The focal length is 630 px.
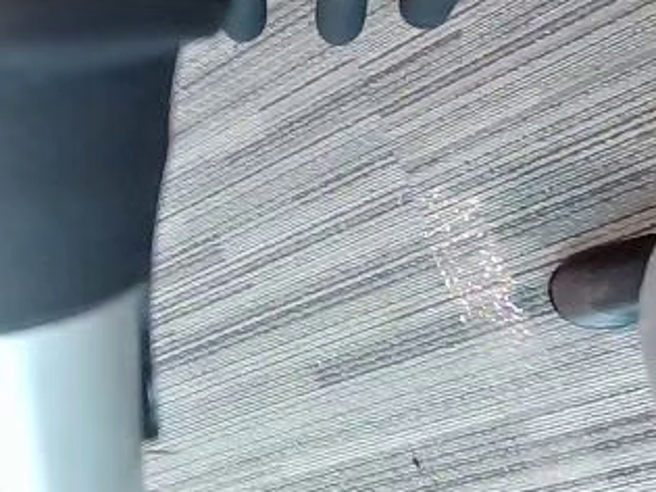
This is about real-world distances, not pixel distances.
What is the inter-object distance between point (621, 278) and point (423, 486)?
0.262 m

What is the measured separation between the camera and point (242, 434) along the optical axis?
69.1 cm

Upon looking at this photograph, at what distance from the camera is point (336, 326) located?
65.2 cm

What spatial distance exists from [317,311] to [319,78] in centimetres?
24.2

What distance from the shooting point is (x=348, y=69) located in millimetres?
635

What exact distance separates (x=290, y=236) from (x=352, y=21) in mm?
486

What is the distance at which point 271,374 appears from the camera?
677mm

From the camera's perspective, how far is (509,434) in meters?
0.607

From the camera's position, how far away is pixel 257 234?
67.5 centimetres

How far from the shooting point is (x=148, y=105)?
0.167 feet

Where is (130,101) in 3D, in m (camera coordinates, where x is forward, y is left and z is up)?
(0.049, 0.016, 0.012)

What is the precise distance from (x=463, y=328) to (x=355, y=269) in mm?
113

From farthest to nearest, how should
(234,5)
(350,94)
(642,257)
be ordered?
(350,94) > (642,257) > (234,5)

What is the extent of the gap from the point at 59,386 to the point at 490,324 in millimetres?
580

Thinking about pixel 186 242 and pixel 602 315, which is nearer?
pixel 602 315

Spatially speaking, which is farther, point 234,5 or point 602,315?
point 602,315

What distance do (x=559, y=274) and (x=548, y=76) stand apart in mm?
174

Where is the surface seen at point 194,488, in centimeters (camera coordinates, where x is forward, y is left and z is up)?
(71.2, 14.9, -26.6)

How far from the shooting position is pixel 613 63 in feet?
1.841

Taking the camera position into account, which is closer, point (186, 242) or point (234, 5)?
point (234, 5)

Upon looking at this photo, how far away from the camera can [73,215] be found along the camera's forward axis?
50 mm

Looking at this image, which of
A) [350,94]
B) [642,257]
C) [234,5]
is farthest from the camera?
[350,94]

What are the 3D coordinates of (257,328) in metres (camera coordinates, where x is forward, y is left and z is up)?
(0.680, 0.077, -0.087)
